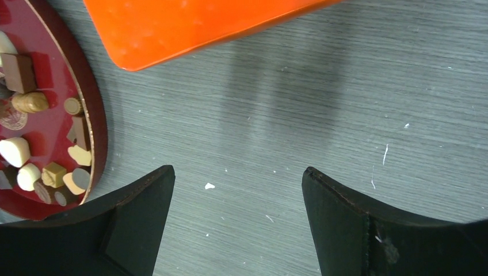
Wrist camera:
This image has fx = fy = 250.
Operator: If you want to line up with the caramel chocolate at pixel 53,171, is it a left or a right move? Answer in JSON.
Robot: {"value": "left"}
Operator: The red plate at pixel 34,28 sits on which side of the fingers, left or right? Answer in JSON.
Robot: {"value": "left"}
Operator: In gripper-forward terms, how far away is the caramel chocolate at pixel 53,171 from the tips? In mm, please. Answer in JSON.
Robot: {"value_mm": 75}
